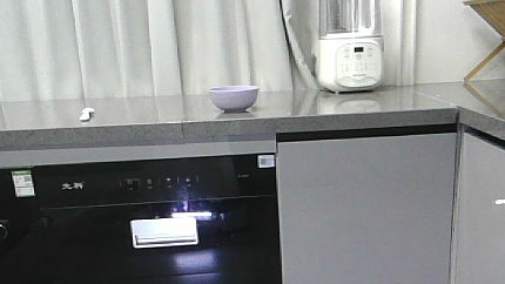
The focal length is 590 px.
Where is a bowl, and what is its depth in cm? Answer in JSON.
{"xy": [229, 99], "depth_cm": 148.9}
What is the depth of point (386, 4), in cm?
195.0
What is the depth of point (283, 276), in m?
1.575
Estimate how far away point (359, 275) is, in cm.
159.1
